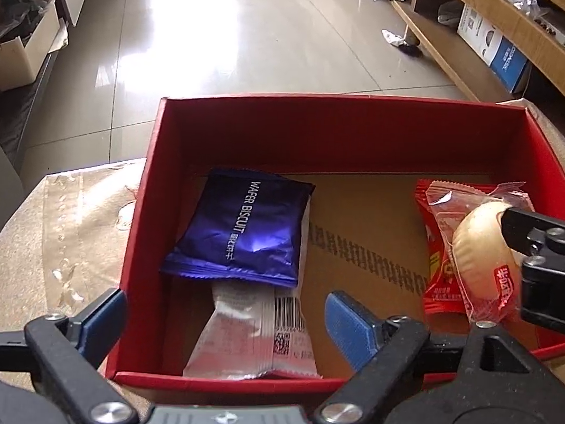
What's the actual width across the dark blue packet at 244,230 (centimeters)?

6.9 cm.

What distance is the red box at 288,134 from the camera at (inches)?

10.6 in.

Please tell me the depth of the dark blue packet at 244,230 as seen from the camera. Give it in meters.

0.233 m.

